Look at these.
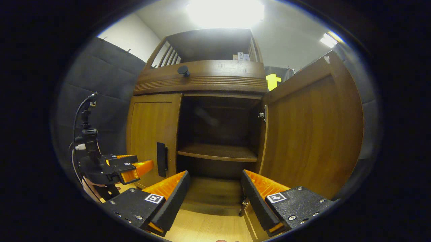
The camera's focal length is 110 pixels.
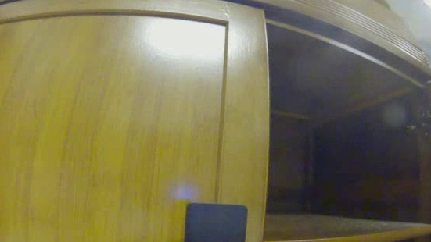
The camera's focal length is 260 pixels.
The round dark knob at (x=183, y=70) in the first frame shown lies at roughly 33cm from the camera.
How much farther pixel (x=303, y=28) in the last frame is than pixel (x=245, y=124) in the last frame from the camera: 2cm.
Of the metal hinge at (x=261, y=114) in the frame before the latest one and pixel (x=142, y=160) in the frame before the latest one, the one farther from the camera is pixel (x=142, y=160) in the frame before the latest one.
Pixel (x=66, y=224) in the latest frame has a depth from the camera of 3cm.
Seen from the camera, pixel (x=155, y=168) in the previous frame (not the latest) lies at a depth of 36cm.
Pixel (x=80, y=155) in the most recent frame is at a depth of 4cm.
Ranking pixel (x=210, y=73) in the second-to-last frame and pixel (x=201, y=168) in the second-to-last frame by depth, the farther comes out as pixel (x=201, y=168) in the second-to-last frame.
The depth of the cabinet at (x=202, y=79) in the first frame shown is 35cm.
